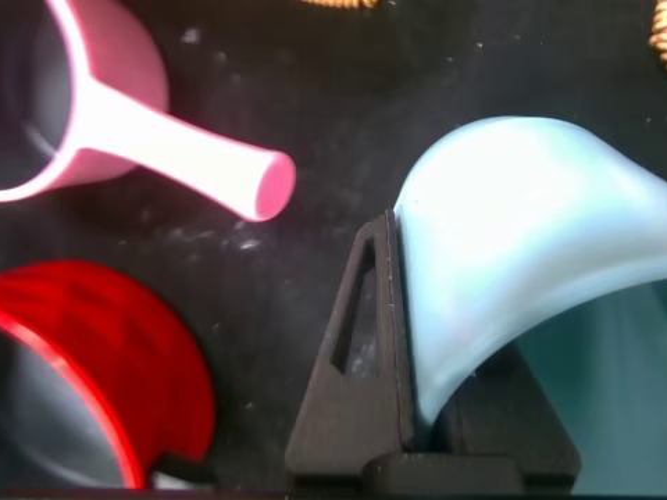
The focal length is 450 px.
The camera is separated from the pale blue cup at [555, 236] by 75 millimeters.
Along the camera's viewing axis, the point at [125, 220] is 222 millimeters out.
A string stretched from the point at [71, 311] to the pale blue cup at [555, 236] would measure 181 millimeters.
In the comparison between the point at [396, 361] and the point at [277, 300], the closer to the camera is the point at [396, 361].
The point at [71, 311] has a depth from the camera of 185 millimeters.
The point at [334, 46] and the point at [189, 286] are 128 millimeters apart.
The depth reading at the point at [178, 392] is 202 millimeters.
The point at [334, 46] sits 182 millimeters from the camera.
